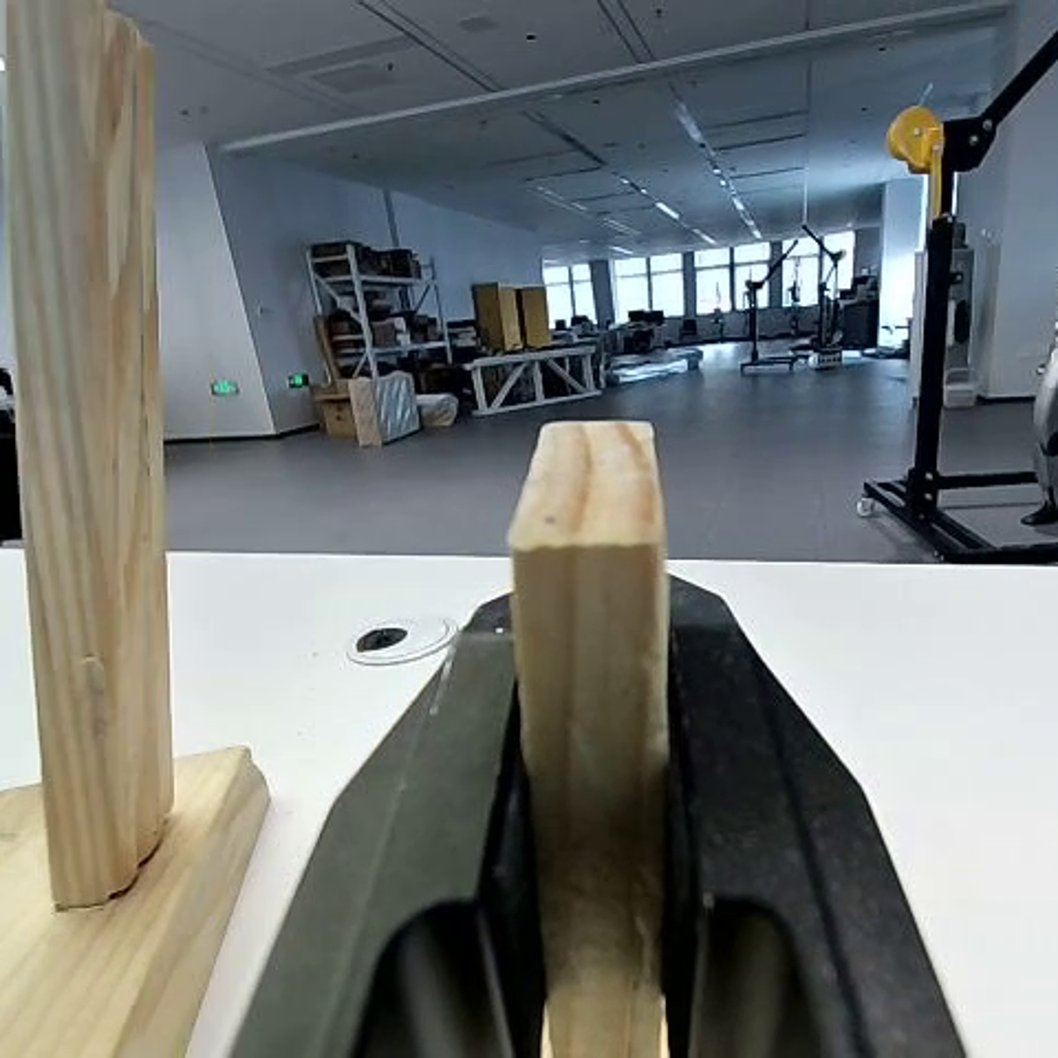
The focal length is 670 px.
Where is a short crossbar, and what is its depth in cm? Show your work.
Position in the image: (589, 664)
Edges: (521, 739), (666, 739)
Size in pixels = 666 - 521 = 145 px
Real size ≈ 1.3 cm
Depth = focal length × real size / size in pixels = 670 × 1.3 / 145 = 6.0 cm
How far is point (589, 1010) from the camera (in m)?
0.069
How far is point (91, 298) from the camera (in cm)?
13.8
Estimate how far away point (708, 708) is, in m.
0.064
